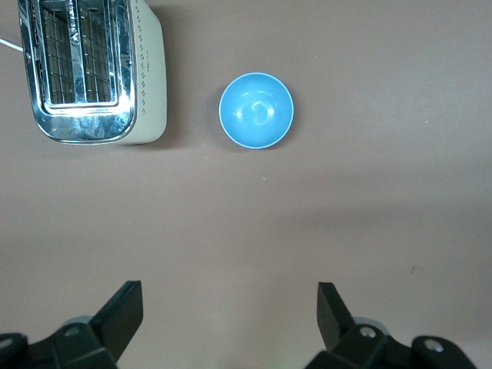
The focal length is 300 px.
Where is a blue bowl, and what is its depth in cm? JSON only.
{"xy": [257, 105], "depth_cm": 56.2}
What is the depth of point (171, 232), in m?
0.613
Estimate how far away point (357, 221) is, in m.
0.601
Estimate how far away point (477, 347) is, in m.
0.626
